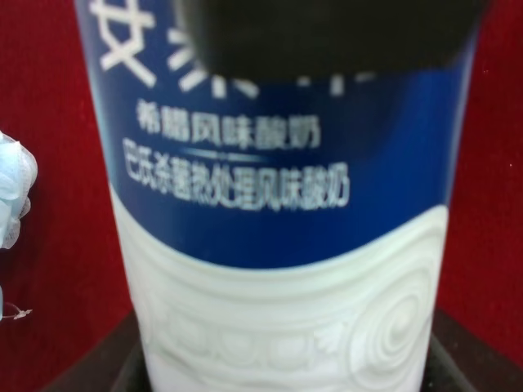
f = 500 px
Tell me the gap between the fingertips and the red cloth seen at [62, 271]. Approximately 30.7 centimetres.
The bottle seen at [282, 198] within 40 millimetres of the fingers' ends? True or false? False.
